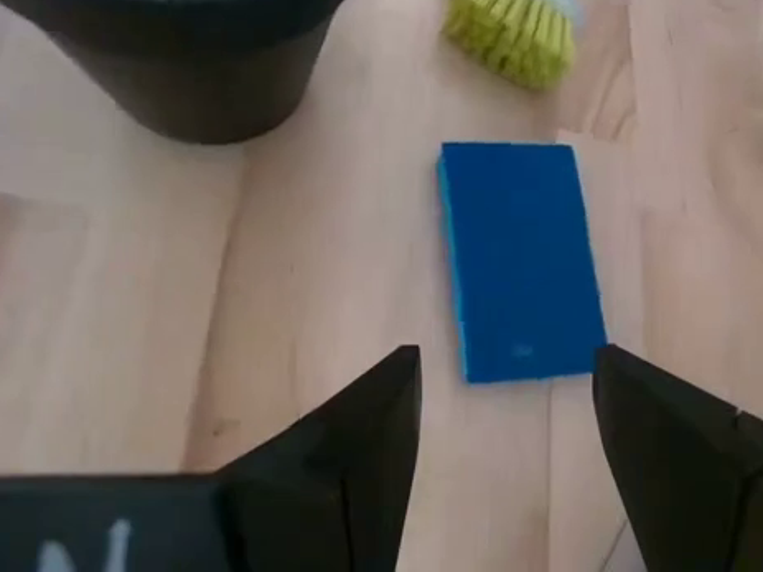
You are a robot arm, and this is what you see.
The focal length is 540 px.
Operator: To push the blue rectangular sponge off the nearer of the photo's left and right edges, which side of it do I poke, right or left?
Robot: left
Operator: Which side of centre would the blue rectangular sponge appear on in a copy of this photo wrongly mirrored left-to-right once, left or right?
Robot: left
